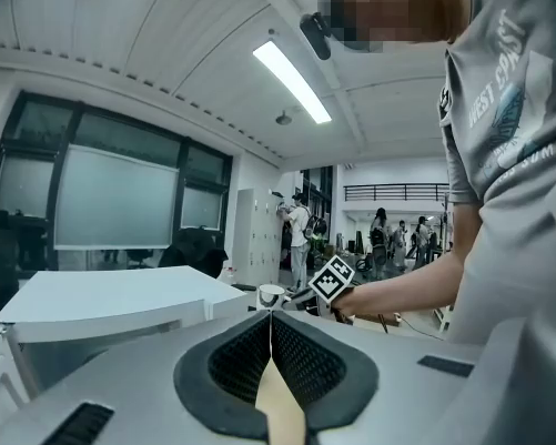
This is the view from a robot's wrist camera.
Query: Using depth, how far is the spot at pixel <273, 133> from the spot at pixel <211, 170>? I need it in feet. Digits only.
Result: 4.5
Query: What's the camera's distance to the spot at pixel <361, 115>? I need it in feet. Digits only.
Result: 7.2
Query: closest to cam between the spot at pixel <261, 242> and the spot at pixel <294, 114>?
Result: spot at pixel <294, 114>
Query: Answer this for the image: the spot at pixel <273, 133> closer to the camera than the spot at pixel <339, 94>? (yes/no)
Result: no
Query: Does the spot at pixel <211, 170> fall at a range of less than 5 feet from the camera? (yes/no)
Result: no
